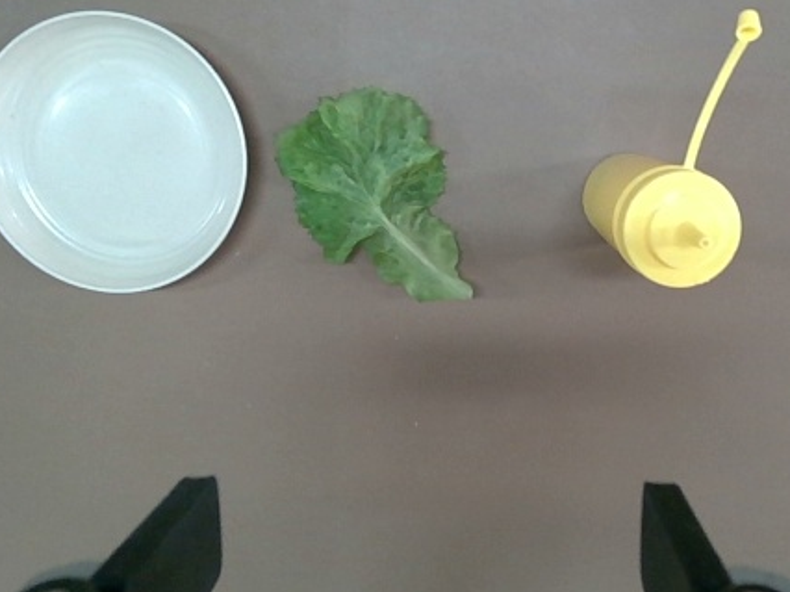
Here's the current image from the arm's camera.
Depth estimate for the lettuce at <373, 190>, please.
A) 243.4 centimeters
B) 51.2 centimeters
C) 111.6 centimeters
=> B
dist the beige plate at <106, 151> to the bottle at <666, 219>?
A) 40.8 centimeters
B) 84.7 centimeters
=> A
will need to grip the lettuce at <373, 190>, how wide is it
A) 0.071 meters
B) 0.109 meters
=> B
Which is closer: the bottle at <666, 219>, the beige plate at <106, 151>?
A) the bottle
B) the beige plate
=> A
